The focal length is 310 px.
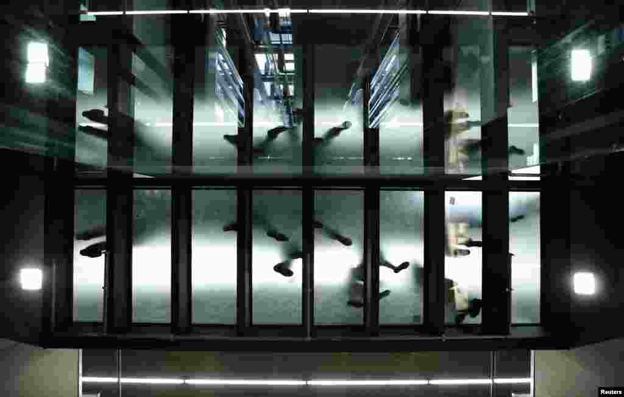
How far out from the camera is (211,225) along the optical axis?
334 centimetres

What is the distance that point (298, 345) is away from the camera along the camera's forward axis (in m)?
3.14

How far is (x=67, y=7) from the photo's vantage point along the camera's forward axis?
196 centimetres

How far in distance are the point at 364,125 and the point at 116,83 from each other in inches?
78.5

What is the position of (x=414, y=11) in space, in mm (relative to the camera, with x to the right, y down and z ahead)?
(744, -1364, 2283)

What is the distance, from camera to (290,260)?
10.8 ft

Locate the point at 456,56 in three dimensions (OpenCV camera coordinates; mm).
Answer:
(987, -969, 2137)

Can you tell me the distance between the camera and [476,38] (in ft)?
7.16

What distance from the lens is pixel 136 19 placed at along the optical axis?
6.95ft

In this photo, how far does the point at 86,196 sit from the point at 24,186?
0.58 m

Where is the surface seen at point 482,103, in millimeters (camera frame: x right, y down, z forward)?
(1125, -624, 2068)

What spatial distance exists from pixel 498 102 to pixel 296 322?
2.74 meters

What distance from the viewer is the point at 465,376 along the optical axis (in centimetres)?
341

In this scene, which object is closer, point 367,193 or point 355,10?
point 355,10

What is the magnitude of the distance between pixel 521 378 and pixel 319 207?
9.51 feet

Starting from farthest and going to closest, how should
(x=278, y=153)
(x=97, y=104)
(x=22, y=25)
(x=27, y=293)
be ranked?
(x=27, y=293) → (x=278, y=153) → (x=97, y=104) → (x=22, y=25)

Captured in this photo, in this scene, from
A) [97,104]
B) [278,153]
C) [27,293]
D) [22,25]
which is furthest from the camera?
[27,293]

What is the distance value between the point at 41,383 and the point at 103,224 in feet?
5.77

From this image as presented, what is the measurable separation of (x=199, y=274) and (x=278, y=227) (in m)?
0.97

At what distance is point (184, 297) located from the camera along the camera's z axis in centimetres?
327

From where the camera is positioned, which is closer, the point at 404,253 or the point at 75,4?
the point at 75,4

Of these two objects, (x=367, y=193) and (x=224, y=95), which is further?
(x=367, y=193)

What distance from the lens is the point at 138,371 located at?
3.40m
